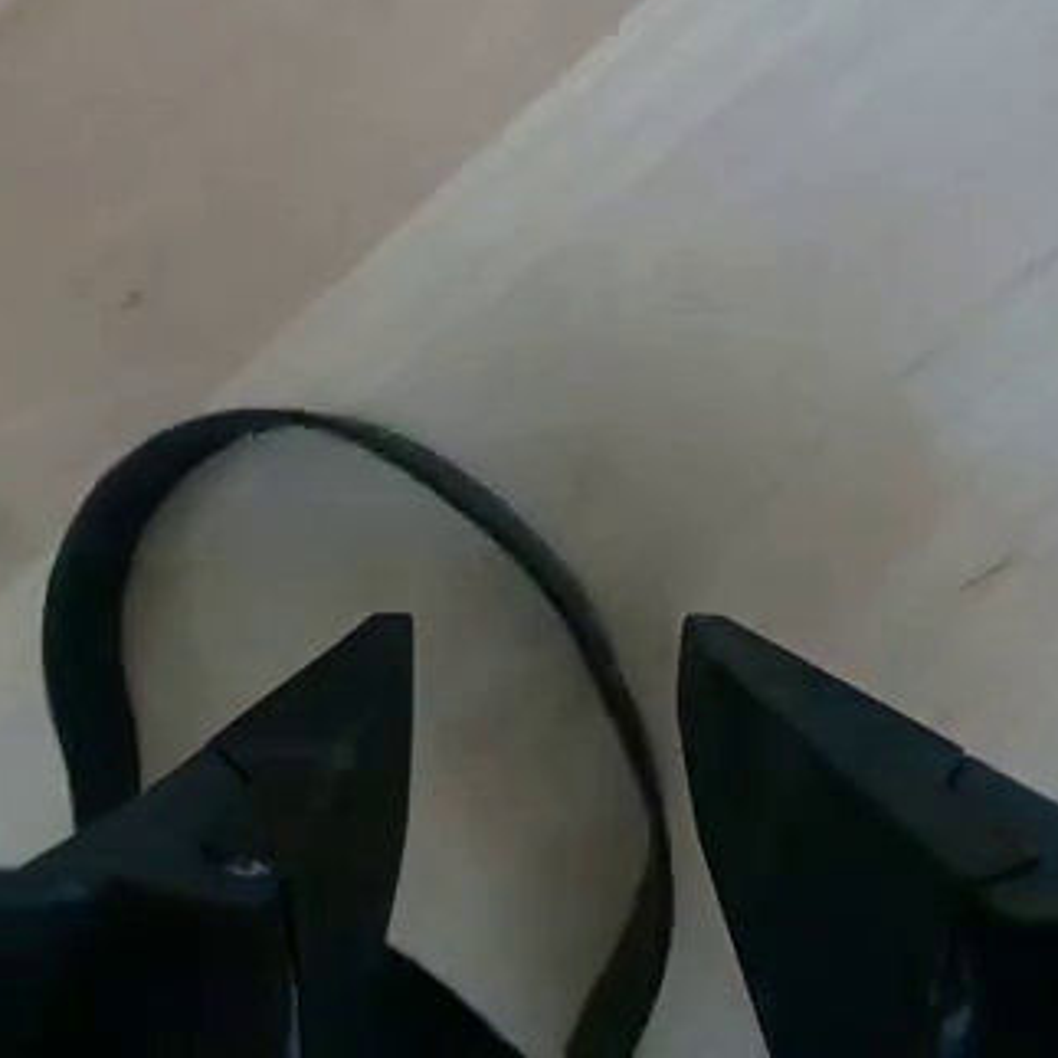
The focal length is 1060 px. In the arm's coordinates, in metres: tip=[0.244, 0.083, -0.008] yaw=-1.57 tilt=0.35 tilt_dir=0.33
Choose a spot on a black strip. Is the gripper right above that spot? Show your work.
Black strip: pixel (93, 568)
Spot straight below the gripper: (518, 658)
Offset right in the image ~ -0.047 m
Offset up in the image ~ 0.009 m
Image right, in the arm's axes = (cos(yaw), sin(yaw)) = (cos(-1.57), sin(-1.57)) = (0.001, -1.000)
Image up, in the arm's axes = (-sin(yaw), cos(yaw)) = (1.000, 0.001)
Move = offset right * image right + offset up * image up = -0.047 * (0.001, -1.000) + 0.009 * (1.000, 0.001) = (0.009, 0.047) m
Target = tip + move = (0.244, 0.083) + (0.009, 0.047) = (0.253, 0.130) m
Distance to move = sqrt(0.009**2 + 0.047**2) = 0.048 m
Lined up (within 0.02 m)? 0.048 >= 0.02, so no
